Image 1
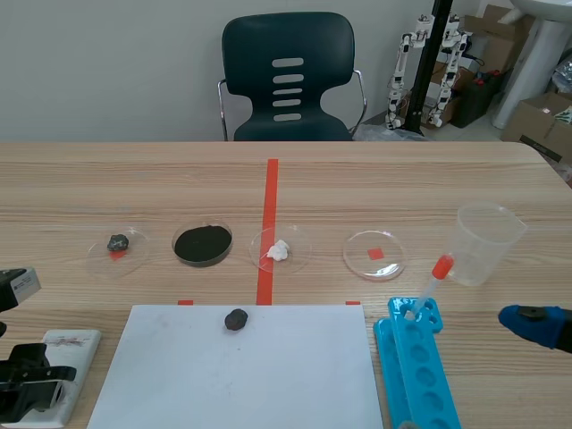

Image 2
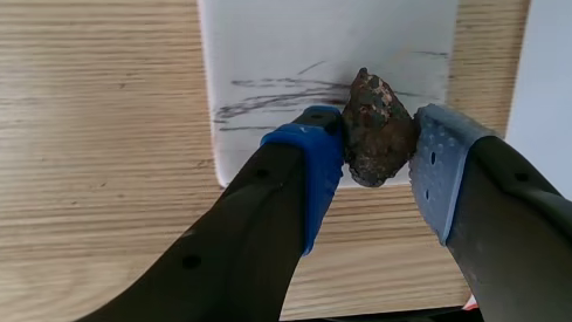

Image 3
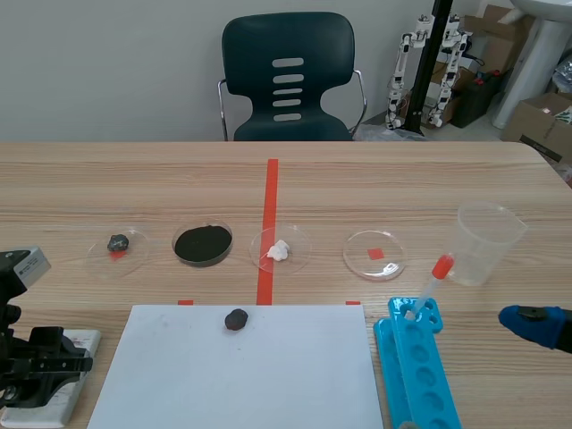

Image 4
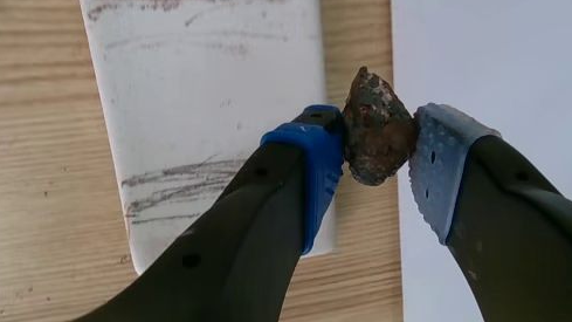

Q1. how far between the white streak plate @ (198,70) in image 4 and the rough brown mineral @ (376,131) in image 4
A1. 0.050 m.

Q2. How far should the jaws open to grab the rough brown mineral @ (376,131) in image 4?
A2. 0.020 m.

